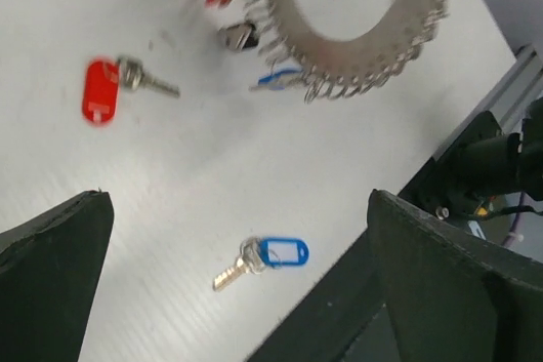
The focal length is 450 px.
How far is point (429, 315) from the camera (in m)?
0.099
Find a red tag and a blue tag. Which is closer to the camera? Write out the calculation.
Red tag: pixel (100, 78), depth ≈ 31.1 cm
Blue tag: pixel (282, 251), depth ≈ 34.9 cm
Depths: 31.1 < 34.9
Closer to the camera: red tag
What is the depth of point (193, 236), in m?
0.319
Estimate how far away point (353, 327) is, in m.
0.363
